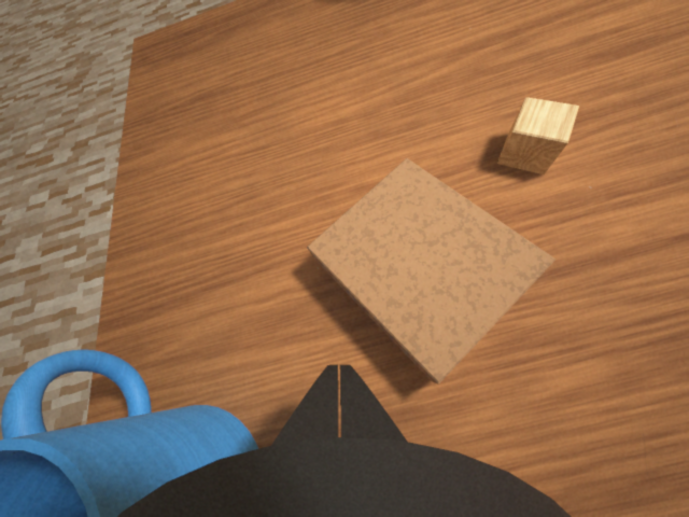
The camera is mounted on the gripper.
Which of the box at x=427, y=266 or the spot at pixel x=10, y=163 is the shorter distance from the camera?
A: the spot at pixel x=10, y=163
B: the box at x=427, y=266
B

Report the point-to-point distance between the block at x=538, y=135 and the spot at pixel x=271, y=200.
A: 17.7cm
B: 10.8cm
A

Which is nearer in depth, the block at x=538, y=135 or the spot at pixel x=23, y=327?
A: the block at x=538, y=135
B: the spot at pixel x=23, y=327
A

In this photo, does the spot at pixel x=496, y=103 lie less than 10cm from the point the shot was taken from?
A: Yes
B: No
B

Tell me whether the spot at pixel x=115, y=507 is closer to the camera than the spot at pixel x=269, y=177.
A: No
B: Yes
B

